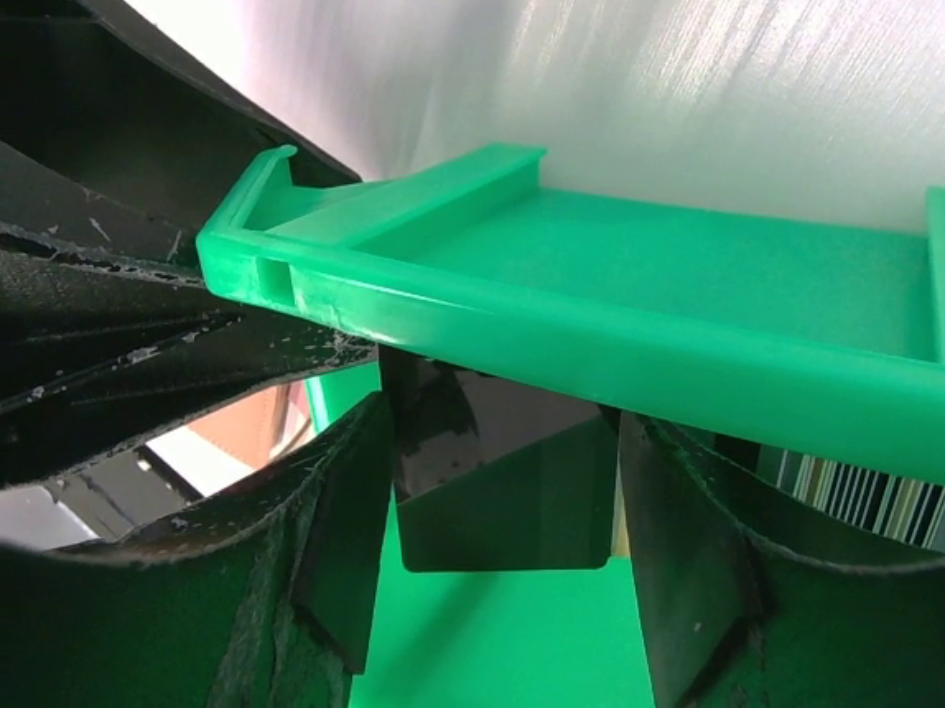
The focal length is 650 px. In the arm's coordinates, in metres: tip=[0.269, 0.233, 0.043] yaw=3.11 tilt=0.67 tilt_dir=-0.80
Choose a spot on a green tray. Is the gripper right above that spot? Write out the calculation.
Green tray: pixel (547, 313)
Where the gripper would land: (510, 405)
Offset right in the image ≈ 0.032 m
Offset up in the image ≈ 0.049 m
Image right, in the arm's axes = (cos(yaw), sin(yaw)) = (cos(3.11), sin(3.11)) = (-1.000, 0.032)
Image up, in the arm's axes = (-sin(yaw), cos(yaw)) = (-0.032, -1.000)
Move = offset right × image right + offset up × image up = 0.032 × (-1.000, 0.032) + 0.049 × (-0.032, -1.000) = (-0.034, -0.048) m
Target = tip + move = (0.269, 0.233) + (-0.034, -0.048) = (0.235, 0.185) m
Length of the move = √((-0.034)² + (-0.048)²) = 0.059 m
Lined up (within 0.02 m)? 0.059 ≥ 0.02, so no
